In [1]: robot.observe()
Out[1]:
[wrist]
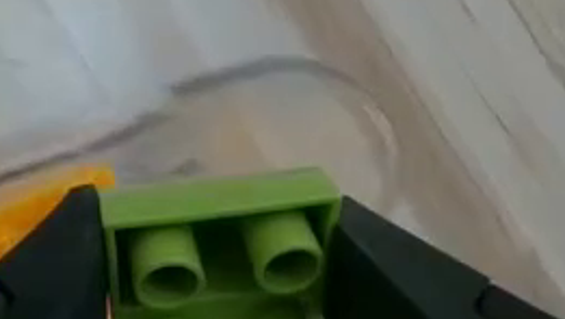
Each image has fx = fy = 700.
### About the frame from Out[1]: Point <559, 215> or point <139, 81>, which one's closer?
point <139, 81>

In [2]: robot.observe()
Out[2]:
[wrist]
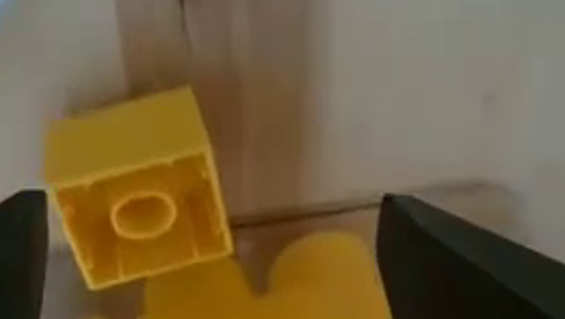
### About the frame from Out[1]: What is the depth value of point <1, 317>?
about 0.064 m

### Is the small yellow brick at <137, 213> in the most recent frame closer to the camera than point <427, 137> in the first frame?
yes

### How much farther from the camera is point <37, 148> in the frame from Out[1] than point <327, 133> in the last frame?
0.071 m

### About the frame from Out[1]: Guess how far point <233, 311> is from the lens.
about 0.100 m

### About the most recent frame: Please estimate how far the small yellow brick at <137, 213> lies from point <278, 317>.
about 0.042 m

